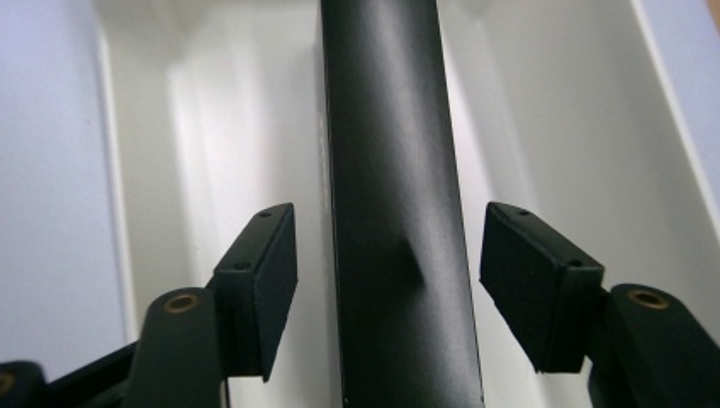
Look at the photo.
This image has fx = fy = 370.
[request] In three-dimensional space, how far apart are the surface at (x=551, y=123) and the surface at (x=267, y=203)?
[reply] 5.9 inches
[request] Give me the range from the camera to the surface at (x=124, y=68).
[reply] 6.2 inches
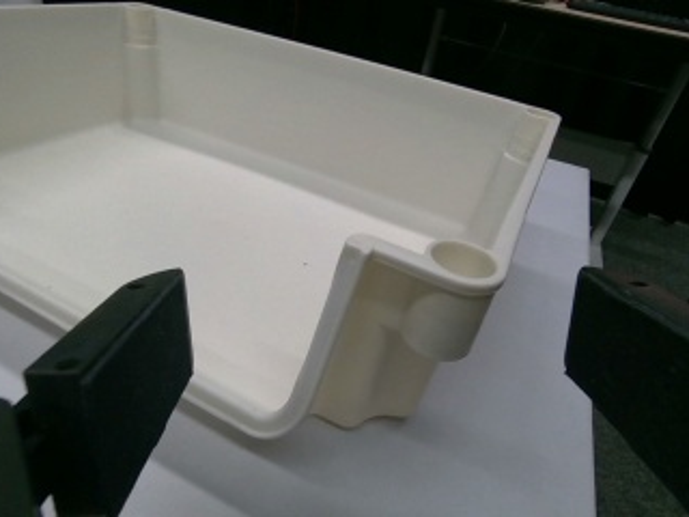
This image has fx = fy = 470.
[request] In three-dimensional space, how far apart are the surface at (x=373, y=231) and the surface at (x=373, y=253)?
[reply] 6.7 inches
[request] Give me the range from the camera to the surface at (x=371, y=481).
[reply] 6.0 inches
